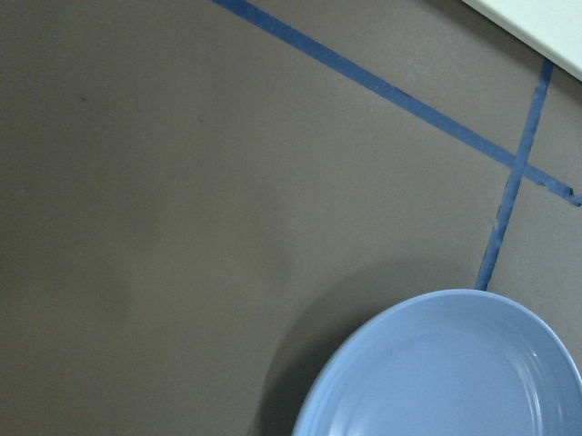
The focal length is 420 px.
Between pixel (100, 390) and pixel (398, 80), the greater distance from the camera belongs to pixel (398, 80).
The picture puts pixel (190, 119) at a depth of 22 cm.
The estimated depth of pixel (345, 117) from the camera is 25 cm.
